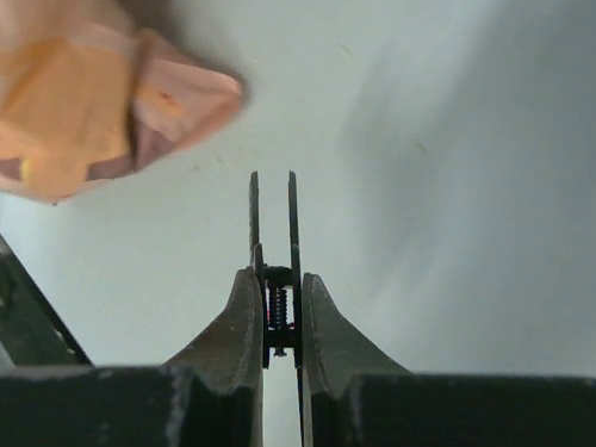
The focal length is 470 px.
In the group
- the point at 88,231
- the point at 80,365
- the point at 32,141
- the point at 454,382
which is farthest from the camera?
the point at 80,365

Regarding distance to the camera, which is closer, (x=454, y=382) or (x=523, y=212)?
(x=454, y=382)

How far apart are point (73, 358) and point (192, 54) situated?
0.338 metres

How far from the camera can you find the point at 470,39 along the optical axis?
20.8 centimetres

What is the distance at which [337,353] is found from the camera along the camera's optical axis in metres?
0.083

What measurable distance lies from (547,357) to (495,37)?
141 mm

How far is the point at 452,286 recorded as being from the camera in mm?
225

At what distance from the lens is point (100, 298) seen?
43.0 cm

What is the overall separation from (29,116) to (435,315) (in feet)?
0.797

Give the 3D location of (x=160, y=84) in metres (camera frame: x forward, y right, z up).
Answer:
(0.283, -0.084, 0.085)

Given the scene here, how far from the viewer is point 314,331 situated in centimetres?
9.4

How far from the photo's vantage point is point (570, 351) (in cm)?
19.7

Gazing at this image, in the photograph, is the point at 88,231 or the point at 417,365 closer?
the point at 417,365

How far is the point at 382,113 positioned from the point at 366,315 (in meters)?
0.108

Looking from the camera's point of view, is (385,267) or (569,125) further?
(385,267)

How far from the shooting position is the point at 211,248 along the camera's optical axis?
0.328 meters

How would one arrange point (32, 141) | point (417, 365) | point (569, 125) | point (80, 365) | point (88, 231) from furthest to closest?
1. point (80, 365)
2. point (88, 231)
3. point (32, 141)
4. point (417, 365)
5. point (569, 125)

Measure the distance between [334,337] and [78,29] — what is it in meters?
0.241

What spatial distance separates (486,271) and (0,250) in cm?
56.3

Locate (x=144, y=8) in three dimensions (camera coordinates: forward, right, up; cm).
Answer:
(34.3, -11.4, 15.9)

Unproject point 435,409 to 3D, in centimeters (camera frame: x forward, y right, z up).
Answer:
(3.3, 1.0, -1.3)

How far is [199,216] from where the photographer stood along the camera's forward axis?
13.05 inches

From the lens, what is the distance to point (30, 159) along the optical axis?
277 millimetres
